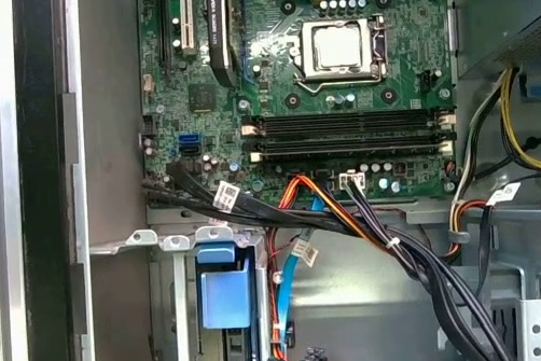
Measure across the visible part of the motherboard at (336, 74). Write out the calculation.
Real size ≈ 24.4 cm
Opposite edges: (141, 74), (451, 74)
Apparent size = 451 - 141 = 310 px
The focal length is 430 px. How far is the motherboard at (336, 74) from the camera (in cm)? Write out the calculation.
Depth = focal length × real size / apparent size = 430 × 24.4 / 310 = 33.8 cm
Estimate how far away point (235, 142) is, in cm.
33.6
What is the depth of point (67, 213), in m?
0.185
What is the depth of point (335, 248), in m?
0.352
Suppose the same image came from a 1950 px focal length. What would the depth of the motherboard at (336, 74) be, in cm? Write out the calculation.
Depth = focal length × real size / apparent size = 1950 × 24.4 / 310 = 153.5 cm
